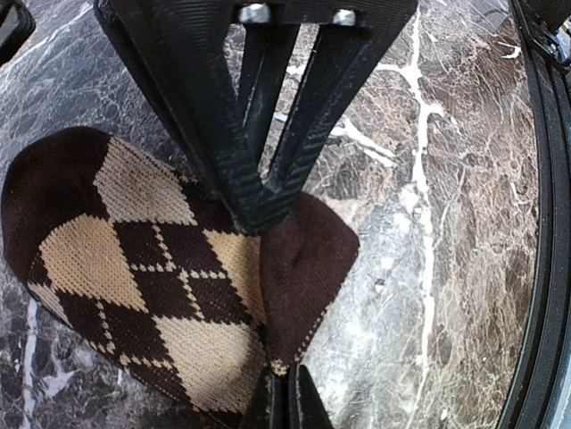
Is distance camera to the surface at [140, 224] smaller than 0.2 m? yes
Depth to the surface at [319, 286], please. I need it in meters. 0.099 m
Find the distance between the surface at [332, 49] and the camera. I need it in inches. 2.5 in
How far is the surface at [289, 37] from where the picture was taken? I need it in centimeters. 8.2 cm
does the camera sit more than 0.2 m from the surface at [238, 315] no
